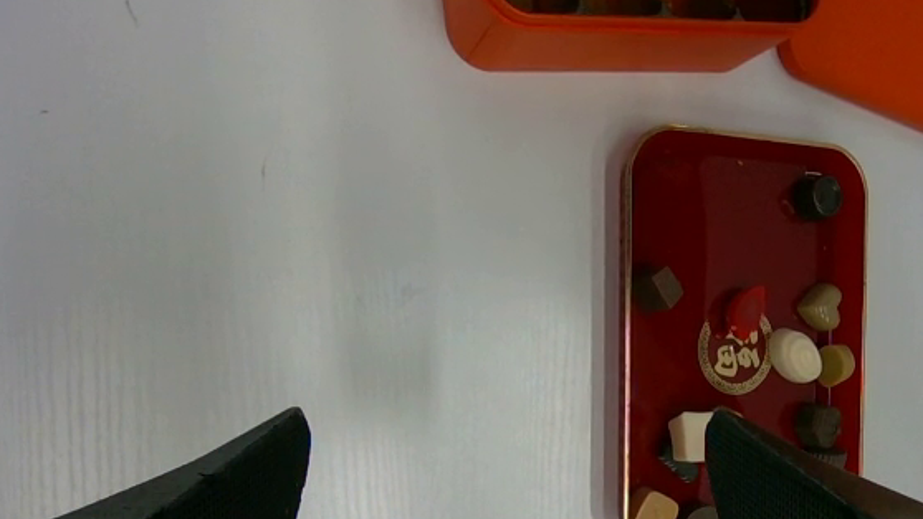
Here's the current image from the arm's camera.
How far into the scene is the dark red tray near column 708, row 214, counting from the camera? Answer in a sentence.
The depth of the dark red tray near column 708, row 214 is 373mm.
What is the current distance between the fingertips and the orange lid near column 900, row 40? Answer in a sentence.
Measured from the fingertips, the orange lid near column 900, row 40 is 430mm away.
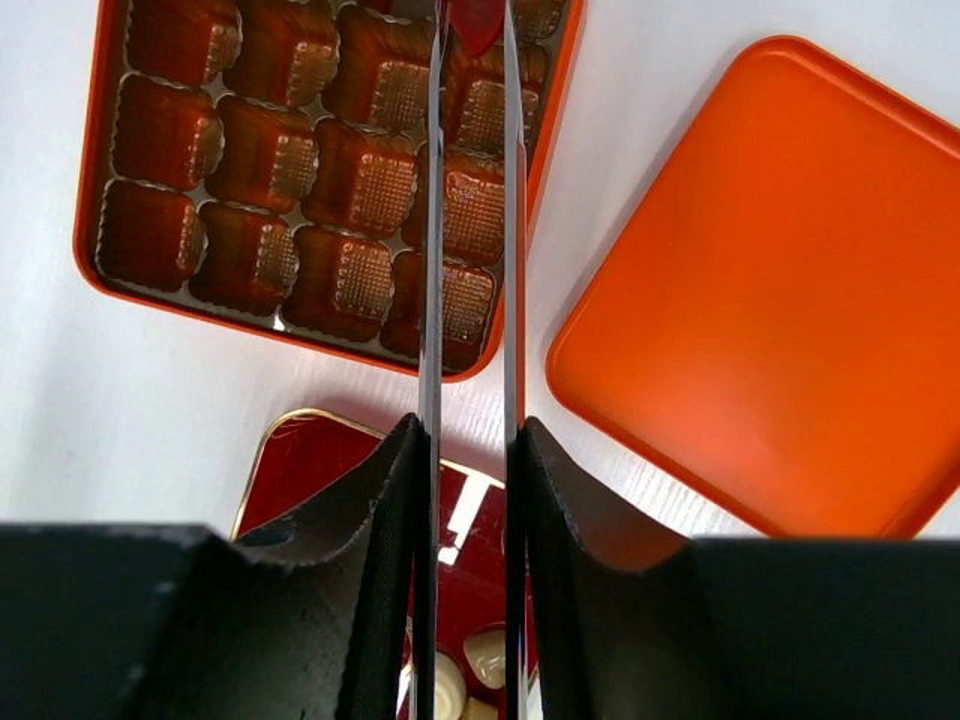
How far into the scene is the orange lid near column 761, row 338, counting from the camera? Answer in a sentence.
The depth of the orange lid near column 761, row 338 is 267mm.
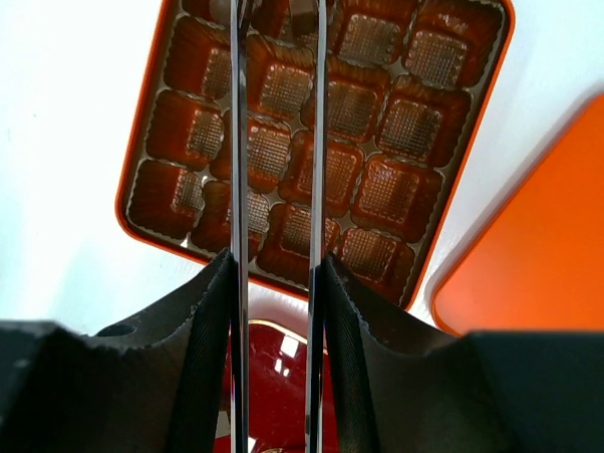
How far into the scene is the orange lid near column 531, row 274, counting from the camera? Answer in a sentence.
The depth of the orange lid near column 531, row 274 is 247mm.
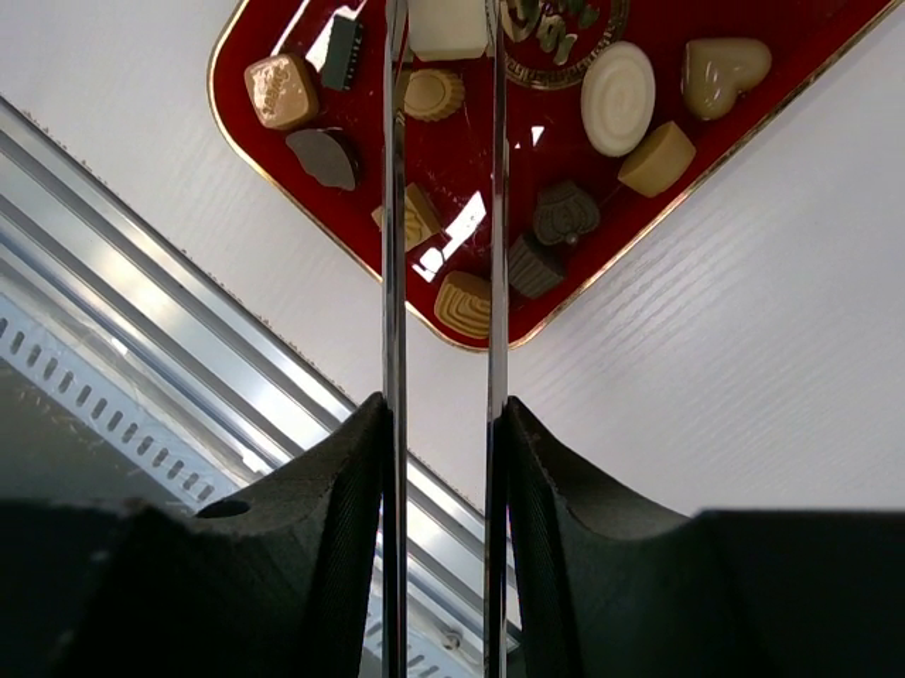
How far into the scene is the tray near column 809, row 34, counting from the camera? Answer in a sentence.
The depth of the tray near column 809, row 34 is 188mm.
